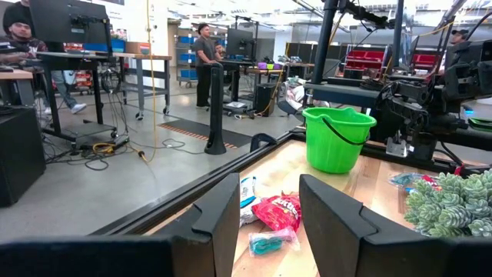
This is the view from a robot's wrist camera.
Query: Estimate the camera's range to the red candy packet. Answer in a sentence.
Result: The red candy packet sits 382 mm from the camera.
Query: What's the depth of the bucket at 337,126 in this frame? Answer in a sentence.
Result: From the viewpoint of this photo, the bucket at 337,126 is 519 mm away.
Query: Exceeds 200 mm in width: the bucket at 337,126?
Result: No.
